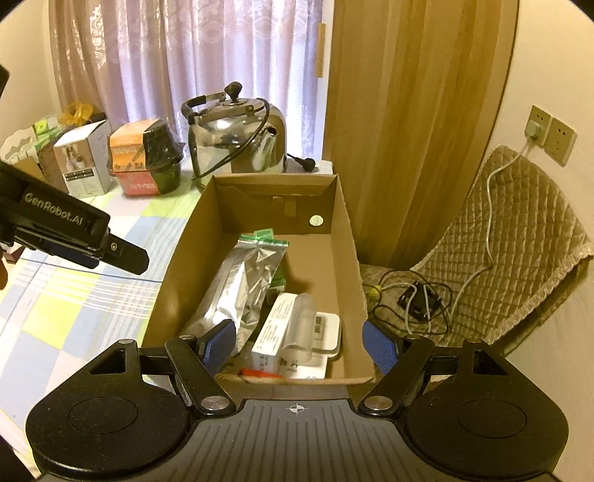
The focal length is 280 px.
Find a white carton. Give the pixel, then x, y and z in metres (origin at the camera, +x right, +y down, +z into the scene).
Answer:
(84, 163), at (-0.565, -0.248, 0.540)

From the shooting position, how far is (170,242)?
1.658 feet

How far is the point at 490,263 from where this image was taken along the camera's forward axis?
56.2cm

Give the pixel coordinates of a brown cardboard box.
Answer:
[343, 237]

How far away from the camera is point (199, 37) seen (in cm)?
106.9

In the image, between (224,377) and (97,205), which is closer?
(224,377)

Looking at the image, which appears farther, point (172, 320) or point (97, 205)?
point (97, 205)

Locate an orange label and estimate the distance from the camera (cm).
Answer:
[129, 148], 50.1 cm

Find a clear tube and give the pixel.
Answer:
(303,319)

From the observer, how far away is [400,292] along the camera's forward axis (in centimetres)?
82.6

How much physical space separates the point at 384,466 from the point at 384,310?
80.7 cm

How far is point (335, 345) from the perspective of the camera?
1.106 feet

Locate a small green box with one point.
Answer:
(264, 234)

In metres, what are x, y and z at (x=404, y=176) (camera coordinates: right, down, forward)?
(0.321, -0.244, 0.768)

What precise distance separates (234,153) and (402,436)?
21.16 inches

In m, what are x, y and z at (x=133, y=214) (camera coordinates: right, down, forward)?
(-0.385, -0.100, 0.565)

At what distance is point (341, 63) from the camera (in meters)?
0.549

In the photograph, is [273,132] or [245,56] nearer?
[273,132]

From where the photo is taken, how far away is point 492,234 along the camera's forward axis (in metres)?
0.567

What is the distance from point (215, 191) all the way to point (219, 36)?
128.6 centimetres

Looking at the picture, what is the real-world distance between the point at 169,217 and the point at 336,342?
442 mm

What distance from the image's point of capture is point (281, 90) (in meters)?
1.326

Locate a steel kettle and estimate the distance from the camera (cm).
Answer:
[238,137], 49.4 cm
